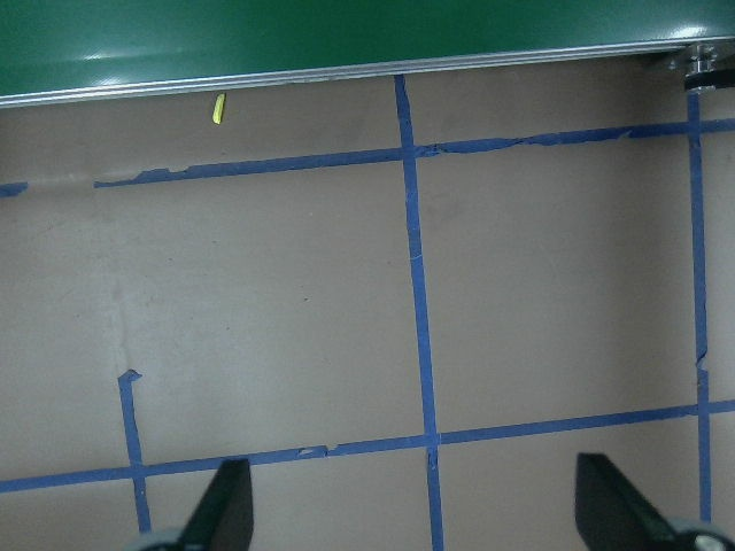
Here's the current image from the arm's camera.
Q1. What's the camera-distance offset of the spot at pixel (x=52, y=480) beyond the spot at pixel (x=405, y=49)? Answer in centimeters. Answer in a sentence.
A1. The difference in camera distance, the spot at pixel (x=52, y=480) minus the spot at pixel (x=405, y=49), is 8.4 centimeters.

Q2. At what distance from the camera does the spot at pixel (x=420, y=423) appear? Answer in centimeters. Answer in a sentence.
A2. The range from the camera to the spot at pixel (x=420, y=423) is 45.5 centimeters.

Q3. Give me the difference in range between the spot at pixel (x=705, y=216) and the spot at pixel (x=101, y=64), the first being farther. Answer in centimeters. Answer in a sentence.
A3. Taking the spot at pixel (x=101, y=64) as the reference, the spot at pixel (x=705, y=216) is farther away by 10.0 centimeters.

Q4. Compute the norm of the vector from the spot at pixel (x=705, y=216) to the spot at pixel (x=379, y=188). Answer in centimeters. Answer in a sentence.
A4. As the crow flies, the spot at pixel (x=705, y=216) to the spot at pixel (x=379, y=188) is 27.8 centimeters.

